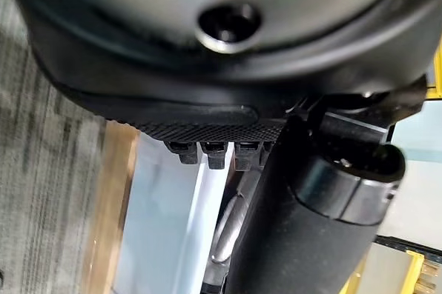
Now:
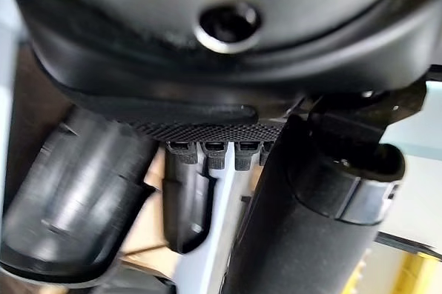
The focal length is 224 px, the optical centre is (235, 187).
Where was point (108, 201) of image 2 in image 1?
hidden
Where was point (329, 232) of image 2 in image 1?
on the gripper
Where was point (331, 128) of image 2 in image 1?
on the gripper
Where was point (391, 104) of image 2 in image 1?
on the gripper
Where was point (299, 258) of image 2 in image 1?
on the gripper
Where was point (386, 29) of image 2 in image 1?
on the gripper
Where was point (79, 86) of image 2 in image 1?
on the gripper
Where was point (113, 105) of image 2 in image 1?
on the gripper
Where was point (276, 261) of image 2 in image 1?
on the gripper
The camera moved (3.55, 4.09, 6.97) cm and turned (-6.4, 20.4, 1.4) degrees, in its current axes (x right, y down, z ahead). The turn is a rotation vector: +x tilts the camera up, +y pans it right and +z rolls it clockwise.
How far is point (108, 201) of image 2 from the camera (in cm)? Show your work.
Match in image 1: hidden, so can't triangulate
Estimated depth ≈ 28.8 cm
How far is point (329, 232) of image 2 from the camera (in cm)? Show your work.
Match in image 1: it moves with the camera, so can't triangulate
Estimated depth ≈ 6.2 cm
